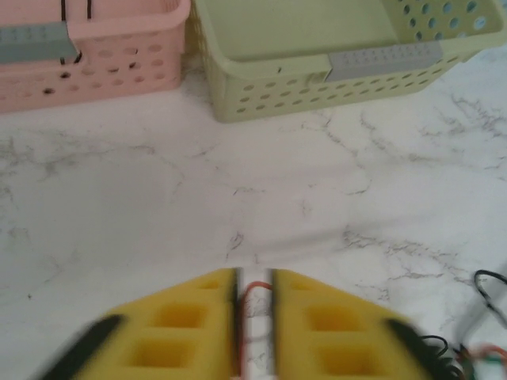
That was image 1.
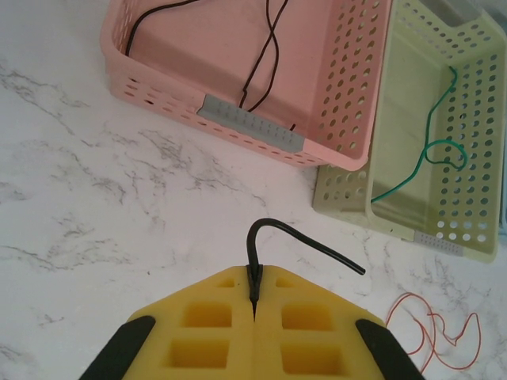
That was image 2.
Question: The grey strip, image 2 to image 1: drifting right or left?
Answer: right

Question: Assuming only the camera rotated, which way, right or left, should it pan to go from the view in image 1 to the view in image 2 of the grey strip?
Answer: right

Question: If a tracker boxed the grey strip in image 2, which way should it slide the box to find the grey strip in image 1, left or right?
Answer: right

